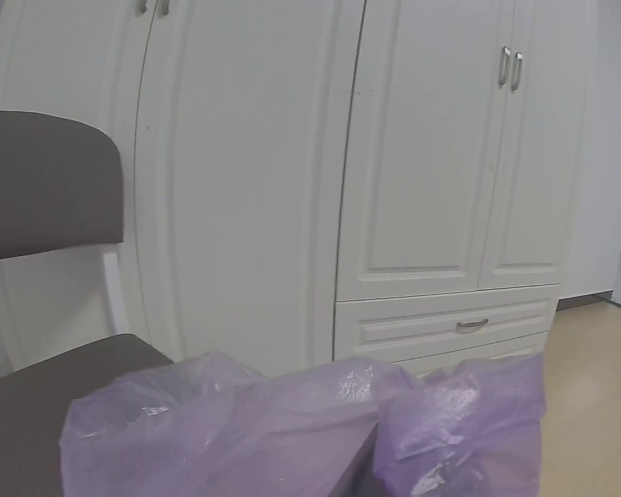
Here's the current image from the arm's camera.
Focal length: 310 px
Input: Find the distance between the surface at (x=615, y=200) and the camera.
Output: 1468 millimetres
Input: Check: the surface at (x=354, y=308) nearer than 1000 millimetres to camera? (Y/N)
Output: Y
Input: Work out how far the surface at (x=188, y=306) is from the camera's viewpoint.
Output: 628 millimetres
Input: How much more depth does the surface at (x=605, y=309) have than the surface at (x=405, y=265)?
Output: 865 millimetres
